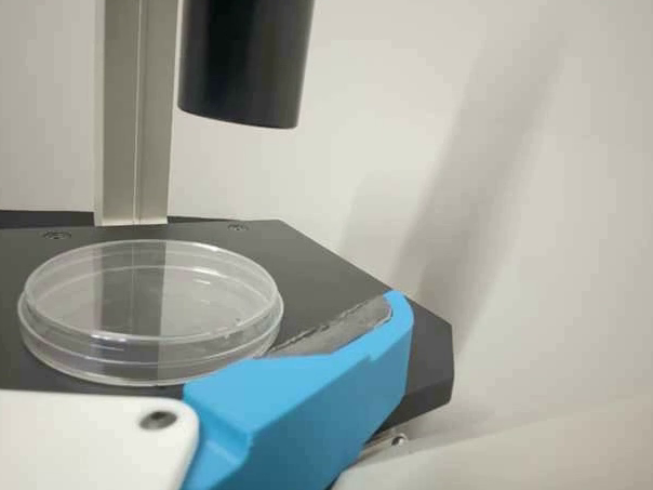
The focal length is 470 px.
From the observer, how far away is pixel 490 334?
1.520 feet

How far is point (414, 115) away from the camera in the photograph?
472 mm

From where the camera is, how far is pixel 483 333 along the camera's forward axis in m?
0.47

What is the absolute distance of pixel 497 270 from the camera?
0.45 metres

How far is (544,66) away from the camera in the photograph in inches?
15.91

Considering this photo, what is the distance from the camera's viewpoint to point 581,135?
39.5cm

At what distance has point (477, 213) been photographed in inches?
17.76

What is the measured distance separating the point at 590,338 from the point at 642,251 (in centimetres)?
8.8

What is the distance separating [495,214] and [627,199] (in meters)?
0.10

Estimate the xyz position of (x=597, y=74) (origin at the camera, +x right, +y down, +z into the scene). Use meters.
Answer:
(0.219, -0.138, 0.384)

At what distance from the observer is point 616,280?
0.40 metres

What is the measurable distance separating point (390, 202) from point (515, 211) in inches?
4.93

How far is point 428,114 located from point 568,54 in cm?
12.6

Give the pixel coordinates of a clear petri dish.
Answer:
[149,308]

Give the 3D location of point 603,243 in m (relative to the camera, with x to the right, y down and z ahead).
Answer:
(0.234, -0.001, 0.398)
